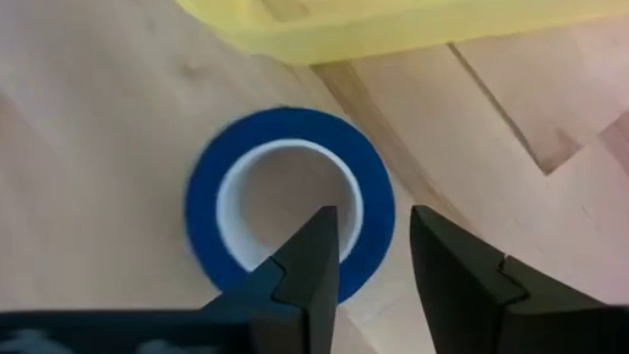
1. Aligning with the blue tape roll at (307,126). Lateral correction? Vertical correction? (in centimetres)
left 2.2 centimeters and up 2.3 centimeters
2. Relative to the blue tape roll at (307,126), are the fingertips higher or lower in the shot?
lower
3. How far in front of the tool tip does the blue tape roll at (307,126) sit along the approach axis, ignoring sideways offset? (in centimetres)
2.0 centimeters
